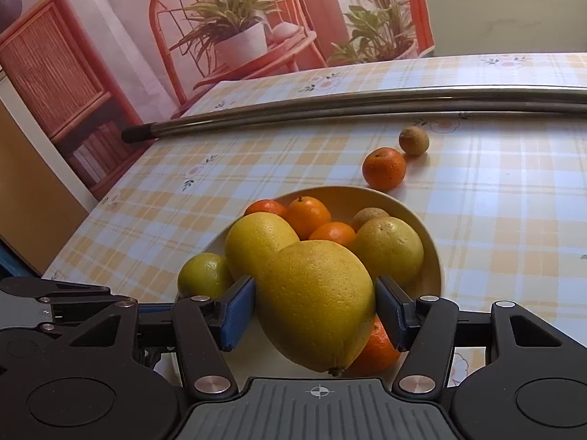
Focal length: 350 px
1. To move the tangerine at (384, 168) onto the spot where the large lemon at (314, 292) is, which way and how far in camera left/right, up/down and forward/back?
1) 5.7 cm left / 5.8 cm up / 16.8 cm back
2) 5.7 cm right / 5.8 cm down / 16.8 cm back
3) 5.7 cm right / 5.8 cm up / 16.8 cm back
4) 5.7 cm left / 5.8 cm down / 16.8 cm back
4
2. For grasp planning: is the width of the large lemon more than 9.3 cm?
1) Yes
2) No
2
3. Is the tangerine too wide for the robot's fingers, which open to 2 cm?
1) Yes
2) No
1
